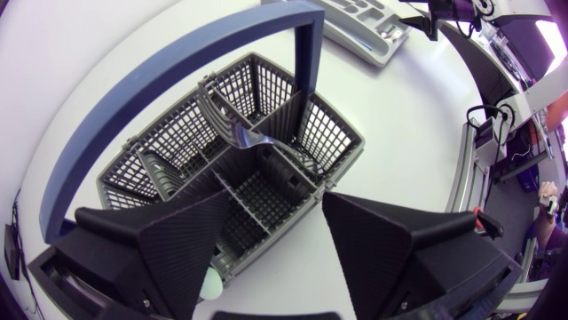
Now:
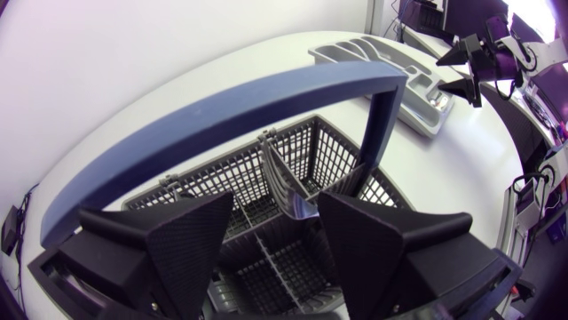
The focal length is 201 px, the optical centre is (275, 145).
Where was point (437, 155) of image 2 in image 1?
[387, 84]
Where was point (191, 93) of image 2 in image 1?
[141, 50]
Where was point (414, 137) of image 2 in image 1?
[362, 66]
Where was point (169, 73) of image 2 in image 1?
[118, 36]
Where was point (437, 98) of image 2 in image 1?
[390, 31]
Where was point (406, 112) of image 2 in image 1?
[353, 43]
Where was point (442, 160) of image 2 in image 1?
[392, 88]
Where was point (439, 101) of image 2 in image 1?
[392, 34]
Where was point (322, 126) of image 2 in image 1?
[259, 62]
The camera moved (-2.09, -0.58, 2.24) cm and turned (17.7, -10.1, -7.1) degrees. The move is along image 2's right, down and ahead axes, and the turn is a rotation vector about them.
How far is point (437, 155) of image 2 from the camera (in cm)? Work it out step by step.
Same point in image 1: (387, 84)
Lens distortion: too large to triangulate
Depth by eye: about 28.9 cm
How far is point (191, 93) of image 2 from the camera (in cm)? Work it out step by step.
Same point in image 1: (141, 50)
Lens distortion: too large to triangulate
Depth by eye: about 47.3 cm
